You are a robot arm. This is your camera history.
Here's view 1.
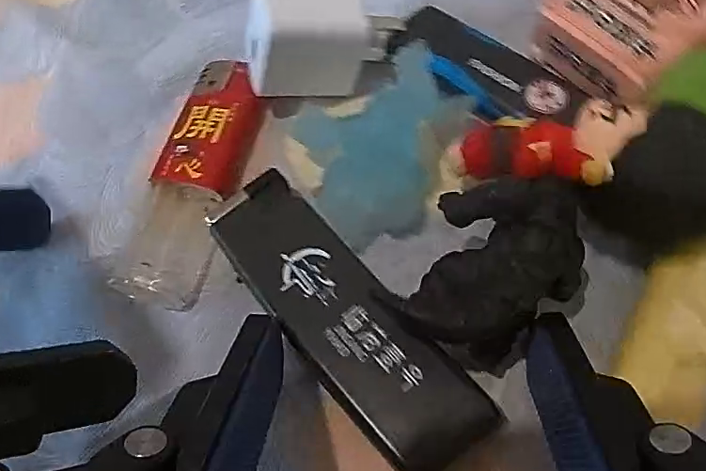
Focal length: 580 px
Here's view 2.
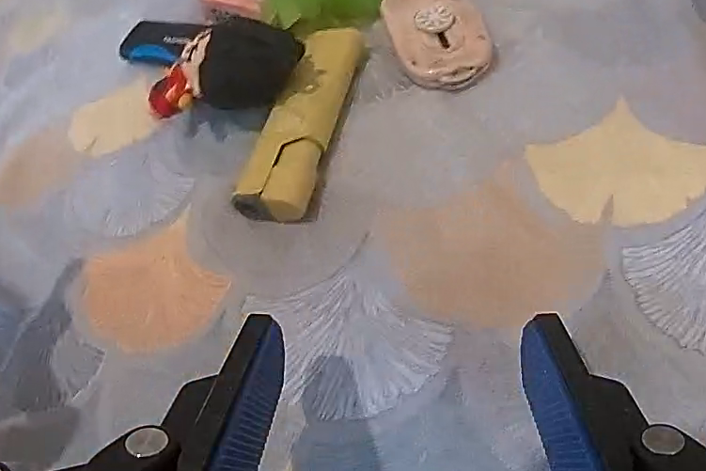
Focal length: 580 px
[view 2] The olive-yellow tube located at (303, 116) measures 1 in across.
